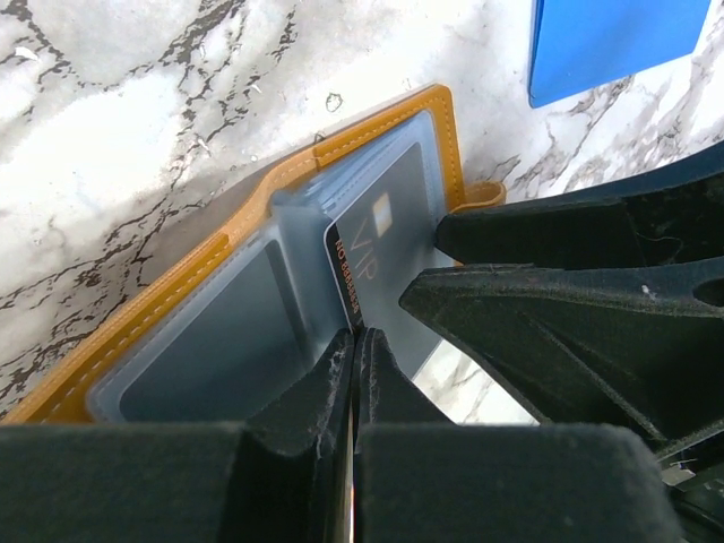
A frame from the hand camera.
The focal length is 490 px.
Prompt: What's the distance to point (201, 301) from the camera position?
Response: It's 11.9 cm away.

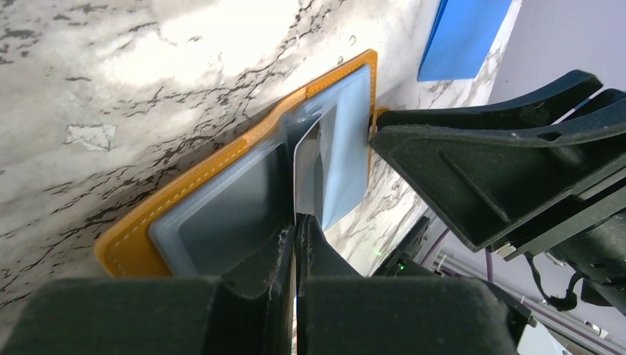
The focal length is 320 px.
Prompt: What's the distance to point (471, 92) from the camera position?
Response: It's 38.0 cm away.

